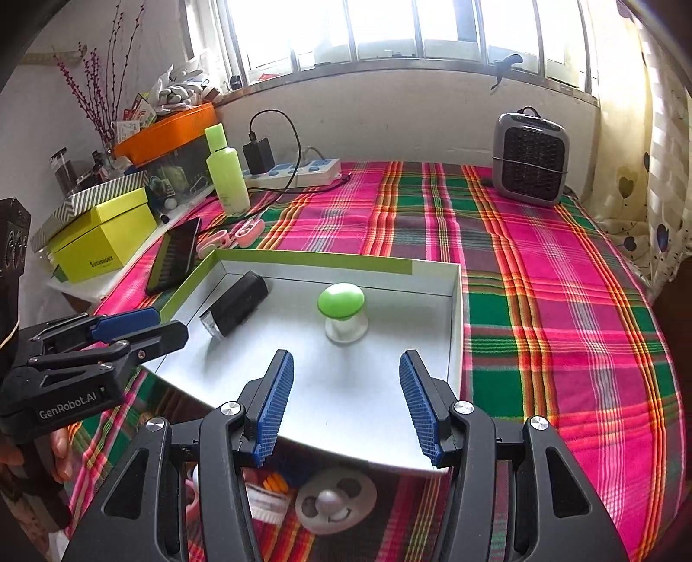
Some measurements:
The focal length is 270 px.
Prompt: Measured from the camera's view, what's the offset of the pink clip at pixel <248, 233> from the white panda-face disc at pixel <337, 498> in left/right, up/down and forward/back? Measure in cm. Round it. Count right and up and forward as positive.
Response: (-12, 17, 21)

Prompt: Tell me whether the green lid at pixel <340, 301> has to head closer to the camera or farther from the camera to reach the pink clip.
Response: farther

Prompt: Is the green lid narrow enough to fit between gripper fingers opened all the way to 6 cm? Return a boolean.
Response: true

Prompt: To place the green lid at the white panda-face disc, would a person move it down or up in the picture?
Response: down

